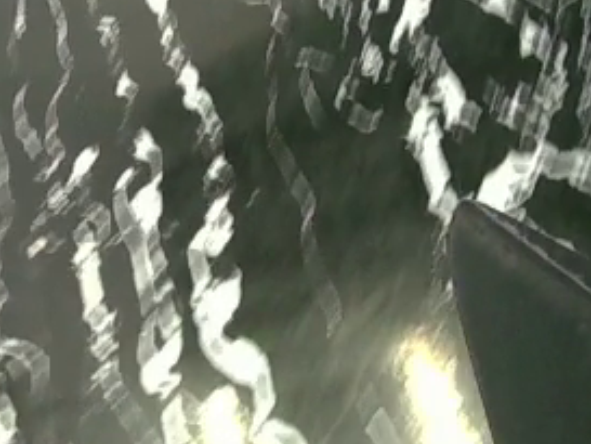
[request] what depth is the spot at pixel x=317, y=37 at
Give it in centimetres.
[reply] 36.1 centimetres from the camera.
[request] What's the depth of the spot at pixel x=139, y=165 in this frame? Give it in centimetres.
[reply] It's about 41.2 centimetres away.
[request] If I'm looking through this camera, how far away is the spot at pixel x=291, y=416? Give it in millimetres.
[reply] I'd say 371 millimetres.
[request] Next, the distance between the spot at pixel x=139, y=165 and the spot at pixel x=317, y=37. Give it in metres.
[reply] Best guess: 0.112 metres.
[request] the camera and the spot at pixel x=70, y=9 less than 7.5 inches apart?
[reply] Nope
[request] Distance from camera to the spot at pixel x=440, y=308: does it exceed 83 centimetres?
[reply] Nope
